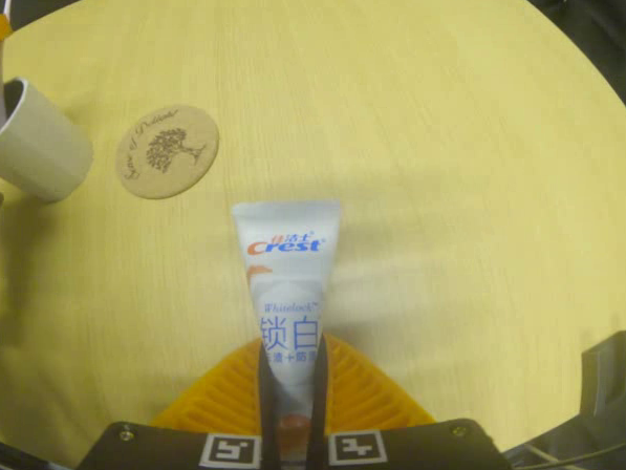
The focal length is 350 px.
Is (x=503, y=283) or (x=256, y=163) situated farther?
(x=256, y=163)

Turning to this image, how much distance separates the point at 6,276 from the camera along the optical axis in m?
0.202

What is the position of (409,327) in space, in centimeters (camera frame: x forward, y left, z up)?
(19.9, -6.0, -6.3)

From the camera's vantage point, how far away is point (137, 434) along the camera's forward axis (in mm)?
67

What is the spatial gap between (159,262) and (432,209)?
0.613ft

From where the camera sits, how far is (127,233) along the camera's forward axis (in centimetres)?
21.7

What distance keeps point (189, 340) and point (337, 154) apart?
17.3cm

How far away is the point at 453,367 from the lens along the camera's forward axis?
188 mm

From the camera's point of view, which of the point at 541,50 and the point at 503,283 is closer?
the point at 503,283

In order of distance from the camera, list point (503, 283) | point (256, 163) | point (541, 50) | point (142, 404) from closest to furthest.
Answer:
point (142, 404) → point (503, 283) → point (256, 163) → point (541, 50)

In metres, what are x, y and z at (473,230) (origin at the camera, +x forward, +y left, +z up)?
(0.219, -0.110, 0.004)

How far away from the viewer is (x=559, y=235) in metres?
0.213

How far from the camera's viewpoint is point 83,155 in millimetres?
228

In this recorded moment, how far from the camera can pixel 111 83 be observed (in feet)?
0.893

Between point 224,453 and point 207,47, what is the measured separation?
0.362m

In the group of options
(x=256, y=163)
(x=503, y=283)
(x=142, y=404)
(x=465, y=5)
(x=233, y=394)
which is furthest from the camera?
(x=465, y=5)

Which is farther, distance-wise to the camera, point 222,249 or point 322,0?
point 322,0

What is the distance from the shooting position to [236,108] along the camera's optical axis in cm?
25.6

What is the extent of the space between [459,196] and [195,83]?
243mm

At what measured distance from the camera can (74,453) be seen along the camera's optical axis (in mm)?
158

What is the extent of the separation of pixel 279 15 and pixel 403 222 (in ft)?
0.965

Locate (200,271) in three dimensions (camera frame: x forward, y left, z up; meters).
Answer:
(0.210, 0.071, -0.026)

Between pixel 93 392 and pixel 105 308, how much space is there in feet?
0.233
